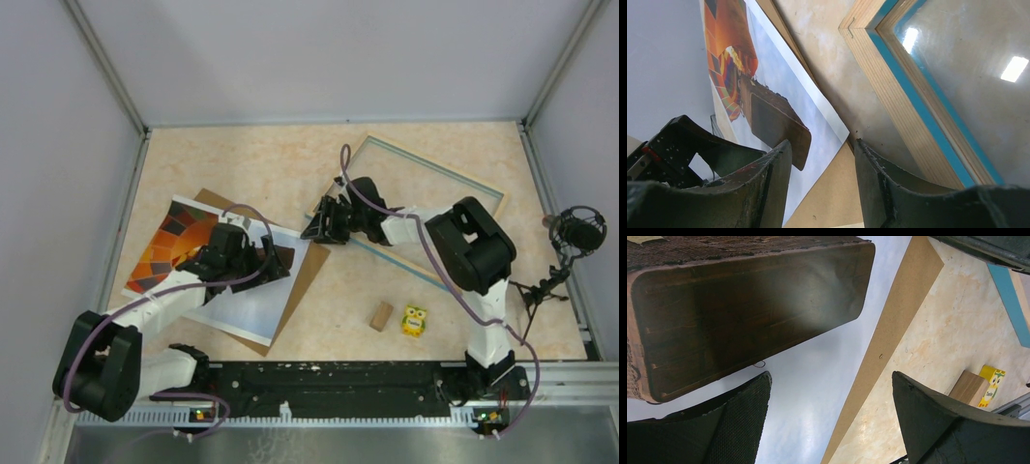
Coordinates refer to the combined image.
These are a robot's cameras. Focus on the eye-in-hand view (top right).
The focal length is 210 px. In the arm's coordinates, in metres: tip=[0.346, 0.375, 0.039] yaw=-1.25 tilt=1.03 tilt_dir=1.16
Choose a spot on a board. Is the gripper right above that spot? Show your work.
Board: pixel (831, 195)
Where the gripper would land: (835, 140)
Error right in the picture ≈ -0.012 m
Error up in the picture ≈ -0.057 m
Picture right, in the arm's axes = (cos(yaw), sin(yaw)) = (cos(-1.25), sin(-1.25)) = (0.315, -0.949)
Picture up, in the arm's axes = (-sin(yaw), cos(yaw)) = (0.949, 0.315)
Move = error right × picture right + error up × picture up = -0.012 × (0.315, -0.949) + (-0.057) × (0.949, 0.315) = (-0.058, -0.007) m
Goal = tip + move = (0.346, 0.375) + (-0.058, -0.007) = (0.288, 0.368) m
Length of the move = √((-0.058)² + (-0.007)²) = 0.058 m
Lined up (within 0.02 m)? 0.058 ≥ 0.02, so no
